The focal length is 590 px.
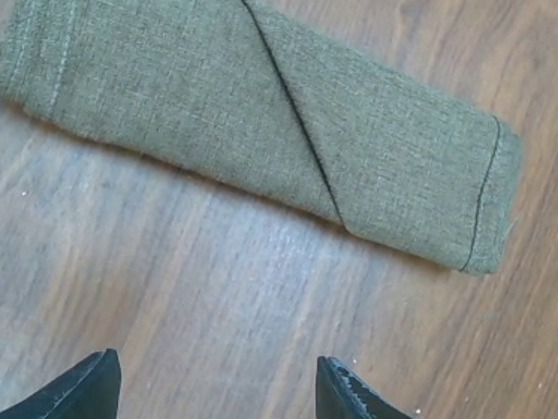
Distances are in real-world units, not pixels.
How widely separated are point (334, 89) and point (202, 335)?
13.0 cm

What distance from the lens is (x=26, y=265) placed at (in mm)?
252

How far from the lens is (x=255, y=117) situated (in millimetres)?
262

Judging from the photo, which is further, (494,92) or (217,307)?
(494,92)

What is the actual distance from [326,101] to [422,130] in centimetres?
5.1

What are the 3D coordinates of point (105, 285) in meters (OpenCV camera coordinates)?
(-0.080, 0.035, 0.262)

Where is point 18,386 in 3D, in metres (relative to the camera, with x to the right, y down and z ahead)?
(-0.116, 0.079, 0.247)

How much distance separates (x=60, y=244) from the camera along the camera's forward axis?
0.844 feet

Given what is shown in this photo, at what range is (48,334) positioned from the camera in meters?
0.25

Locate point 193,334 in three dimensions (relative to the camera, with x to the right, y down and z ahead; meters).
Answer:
(-0.041, 0.060, 0.273)

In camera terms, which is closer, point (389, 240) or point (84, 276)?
point (84, 276)

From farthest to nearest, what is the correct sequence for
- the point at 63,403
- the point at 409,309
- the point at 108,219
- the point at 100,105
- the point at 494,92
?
1. the point at 494,92
2. the point at 409,309
3. the point at 108,219
4. the point at 100,105
5. the point at 63,403

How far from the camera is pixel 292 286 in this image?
11.41 inches

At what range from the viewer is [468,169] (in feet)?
0.97

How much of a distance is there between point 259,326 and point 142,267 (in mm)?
64

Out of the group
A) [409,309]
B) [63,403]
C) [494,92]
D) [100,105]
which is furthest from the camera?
[494,92]

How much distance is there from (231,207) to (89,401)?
0.579ft

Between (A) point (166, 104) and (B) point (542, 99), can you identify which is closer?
(A) point (166, 104)

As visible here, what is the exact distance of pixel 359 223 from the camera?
10.92 inches

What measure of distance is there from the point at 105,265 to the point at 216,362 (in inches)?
2.76

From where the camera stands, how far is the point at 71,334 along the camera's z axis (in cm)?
25.6

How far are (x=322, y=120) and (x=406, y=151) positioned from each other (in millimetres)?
45

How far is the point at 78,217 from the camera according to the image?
26.1 centimetres
